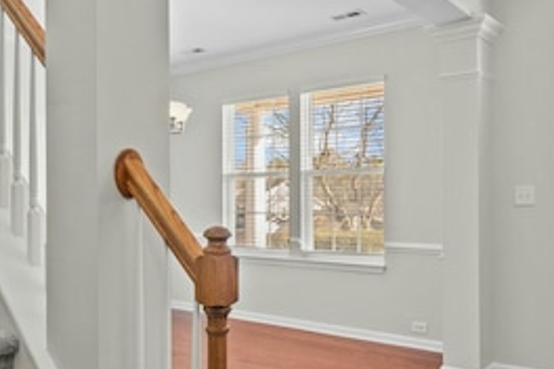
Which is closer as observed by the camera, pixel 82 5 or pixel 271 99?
pixel 82 5

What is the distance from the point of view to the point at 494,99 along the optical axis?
410 centimetres

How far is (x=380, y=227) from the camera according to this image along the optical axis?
5.06 m

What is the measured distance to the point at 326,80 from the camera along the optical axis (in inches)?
210

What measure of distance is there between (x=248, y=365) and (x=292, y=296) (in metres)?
1.32

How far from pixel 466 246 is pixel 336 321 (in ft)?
5.46

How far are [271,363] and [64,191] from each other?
2995 mm

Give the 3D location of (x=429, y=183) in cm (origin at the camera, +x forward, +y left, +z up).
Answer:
(473, -118, 0)

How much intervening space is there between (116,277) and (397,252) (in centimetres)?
361

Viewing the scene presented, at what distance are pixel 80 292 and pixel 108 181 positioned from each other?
0.30 metres

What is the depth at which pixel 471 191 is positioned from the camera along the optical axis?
3.93 metres

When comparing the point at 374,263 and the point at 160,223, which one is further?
the point at 374,263

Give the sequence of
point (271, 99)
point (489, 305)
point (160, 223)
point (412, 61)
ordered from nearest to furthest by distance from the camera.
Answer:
point (160, 223), point (489, 305), point (412, 61), point (271, 99)

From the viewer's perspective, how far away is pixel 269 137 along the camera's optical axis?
577 cm

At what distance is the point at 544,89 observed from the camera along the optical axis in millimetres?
3903

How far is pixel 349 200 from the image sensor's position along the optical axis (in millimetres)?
5247

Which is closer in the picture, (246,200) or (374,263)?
(374,263)

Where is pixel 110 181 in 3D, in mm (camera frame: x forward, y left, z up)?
(1560, 423, 5)

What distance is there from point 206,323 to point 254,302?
4498 mm

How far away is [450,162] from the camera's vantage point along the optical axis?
4040 millimetres

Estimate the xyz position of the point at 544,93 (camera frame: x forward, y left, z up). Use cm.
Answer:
(390, -170, 57)

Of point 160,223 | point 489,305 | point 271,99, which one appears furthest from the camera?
point 271,99

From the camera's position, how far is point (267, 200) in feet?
19.0
